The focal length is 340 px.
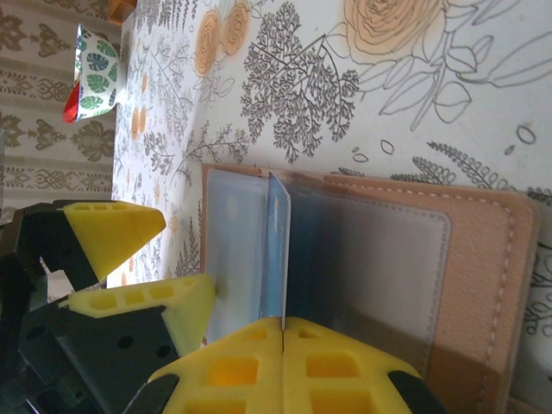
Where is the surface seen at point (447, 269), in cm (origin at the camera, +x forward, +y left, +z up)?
(7.8, -3.9, -1.5)

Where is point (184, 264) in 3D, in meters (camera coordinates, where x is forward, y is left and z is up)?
(0.238, 0.067, -0.041)

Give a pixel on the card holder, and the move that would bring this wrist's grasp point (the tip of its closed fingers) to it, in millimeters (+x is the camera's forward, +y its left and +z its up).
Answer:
(483, 276), offset (-22, -42, 21)

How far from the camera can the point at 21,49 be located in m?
0.49

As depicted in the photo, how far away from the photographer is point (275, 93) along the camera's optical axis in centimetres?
14.6

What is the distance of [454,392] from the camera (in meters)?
0.07

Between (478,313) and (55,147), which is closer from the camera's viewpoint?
(478,313)

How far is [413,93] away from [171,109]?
22.8 centimetres

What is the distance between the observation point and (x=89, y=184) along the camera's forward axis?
57.0 cm

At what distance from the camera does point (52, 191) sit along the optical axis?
21.32 inches

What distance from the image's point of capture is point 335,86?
11.5cm

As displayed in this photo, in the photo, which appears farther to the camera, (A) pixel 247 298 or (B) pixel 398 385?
(A) pixel 247 298

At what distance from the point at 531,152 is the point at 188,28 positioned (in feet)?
0.80

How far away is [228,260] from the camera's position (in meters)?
0.16

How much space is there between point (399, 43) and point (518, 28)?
0.100ft

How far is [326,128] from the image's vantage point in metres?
0.12

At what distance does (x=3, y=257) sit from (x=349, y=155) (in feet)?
0.55

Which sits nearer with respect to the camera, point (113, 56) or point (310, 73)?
point (310, 73)
